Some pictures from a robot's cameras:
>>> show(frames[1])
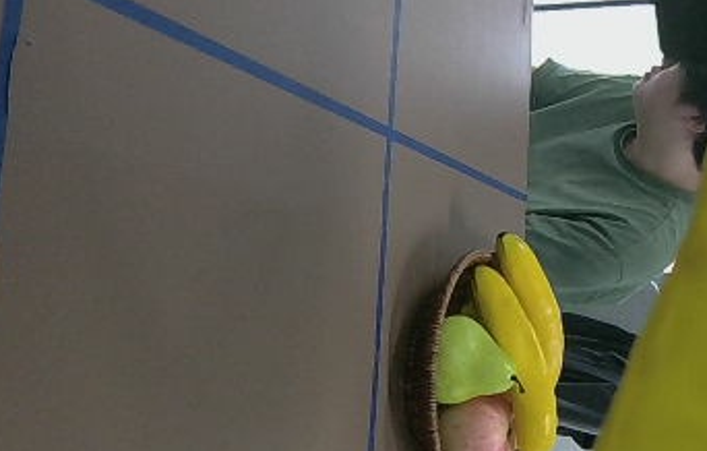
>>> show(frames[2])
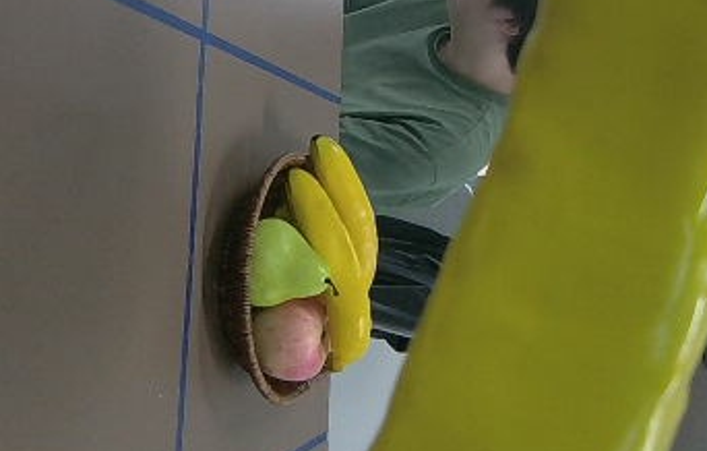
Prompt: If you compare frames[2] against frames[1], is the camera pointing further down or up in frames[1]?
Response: up

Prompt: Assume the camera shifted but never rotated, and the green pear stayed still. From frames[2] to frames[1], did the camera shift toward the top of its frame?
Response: yes

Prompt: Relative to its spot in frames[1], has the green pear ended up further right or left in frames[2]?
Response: left

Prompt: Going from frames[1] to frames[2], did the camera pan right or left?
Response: right

